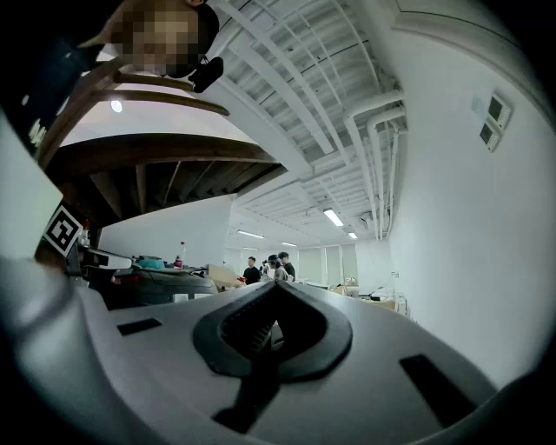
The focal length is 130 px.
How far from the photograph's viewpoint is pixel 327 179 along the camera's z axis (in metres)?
2.111

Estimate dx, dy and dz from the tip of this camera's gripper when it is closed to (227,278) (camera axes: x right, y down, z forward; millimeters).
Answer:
(-835, 912, 1846)

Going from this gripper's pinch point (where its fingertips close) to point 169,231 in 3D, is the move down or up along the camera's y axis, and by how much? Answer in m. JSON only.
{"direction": "down", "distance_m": 0.107}

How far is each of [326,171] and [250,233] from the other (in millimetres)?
3680

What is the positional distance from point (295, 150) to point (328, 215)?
171.8 centimetres

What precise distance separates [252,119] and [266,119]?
0.402 feet

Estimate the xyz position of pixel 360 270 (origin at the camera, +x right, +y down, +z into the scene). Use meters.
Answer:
(3.221, 1.999, 4.427)

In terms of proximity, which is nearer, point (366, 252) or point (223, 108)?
point (223, 108)

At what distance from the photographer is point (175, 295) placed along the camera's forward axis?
0.470 meters

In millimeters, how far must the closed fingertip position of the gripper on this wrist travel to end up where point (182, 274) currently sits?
863

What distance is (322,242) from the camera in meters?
5.351

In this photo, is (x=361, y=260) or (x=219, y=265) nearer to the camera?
(x=219, y=265)

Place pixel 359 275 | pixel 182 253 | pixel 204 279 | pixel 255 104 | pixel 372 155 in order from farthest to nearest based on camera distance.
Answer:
pixel 359 275 → pixel 372 155 → pixel 255 104 → pixel 182 253 → pixel 204 279

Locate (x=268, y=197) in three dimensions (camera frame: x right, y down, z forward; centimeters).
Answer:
(-23.0, -47.7, 279.7)

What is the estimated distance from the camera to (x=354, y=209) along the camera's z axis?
3.101m

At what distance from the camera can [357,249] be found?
4.664 meters

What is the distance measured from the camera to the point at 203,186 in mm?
1507

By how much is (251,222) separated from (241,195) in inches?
79.52

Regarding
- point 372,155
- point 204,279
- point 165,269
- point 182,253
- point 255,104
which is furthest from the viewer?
point 372,155

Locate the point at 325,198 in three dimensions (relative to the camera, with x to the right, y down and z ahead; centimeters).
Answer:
(100.8, -45.5, 270.4)

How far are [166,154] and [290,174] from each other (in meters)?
1.389

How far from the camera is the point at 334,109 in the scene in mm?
1024

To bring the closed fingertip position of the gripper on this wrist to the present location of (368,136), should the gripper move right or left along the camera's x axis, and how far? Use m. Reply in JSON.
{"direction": "right", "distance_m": 0.839}

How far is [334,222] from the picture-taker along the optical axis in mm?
3022

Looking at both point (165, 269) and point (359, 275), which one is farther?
point (359, 275)

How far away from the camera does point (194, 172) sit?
41.54 inches

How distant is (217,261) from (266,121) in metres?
2.045
